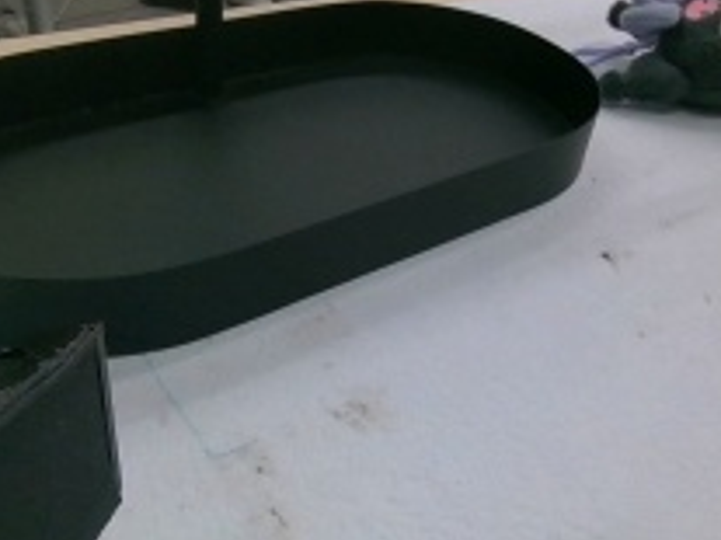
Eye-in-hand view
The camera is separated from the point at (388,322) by 0.258 meters.
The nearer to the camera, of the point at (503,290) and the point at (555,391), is the point at (555,391).
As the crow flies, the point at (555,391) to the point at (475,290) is 0.053 meters.
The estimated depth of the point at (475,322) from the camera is 0.261 meters.
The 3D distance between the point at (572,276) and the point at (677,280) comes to 0.042 meters.
